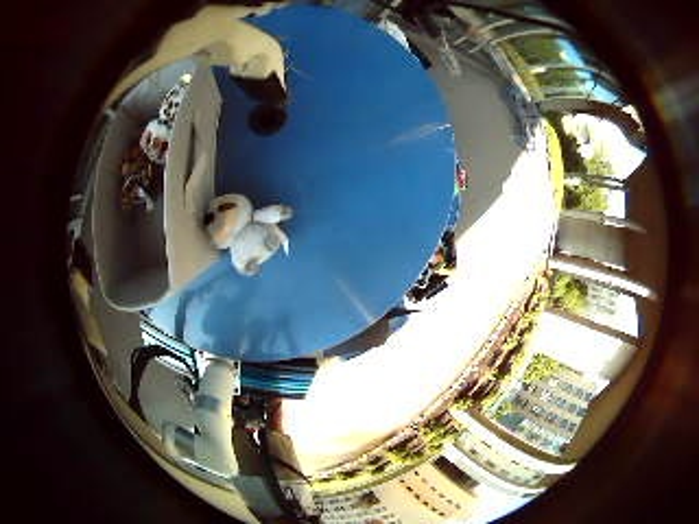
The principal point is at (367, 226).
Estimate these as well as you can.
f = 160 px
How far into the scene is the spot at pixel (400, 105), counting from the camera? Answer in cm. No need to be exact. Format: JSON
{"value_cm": 35}

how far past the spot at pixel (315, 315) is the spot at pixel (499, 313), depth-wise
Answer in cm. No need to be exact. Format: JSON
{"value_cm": 272}

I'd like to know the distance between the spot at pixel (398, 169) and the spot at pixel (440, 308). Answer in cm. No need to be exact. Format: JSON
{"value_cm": 189}

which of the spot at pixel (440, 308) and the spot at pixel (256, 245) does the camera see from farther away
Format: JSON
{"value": "spot at pixel (440, 308)"}

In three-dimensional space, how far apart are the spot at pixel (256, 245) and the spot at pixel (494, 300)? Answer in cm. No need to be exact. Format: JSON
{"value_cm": 394}

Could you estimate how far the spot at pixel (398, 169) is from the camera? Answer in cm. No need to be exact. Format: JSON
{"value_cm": 38}

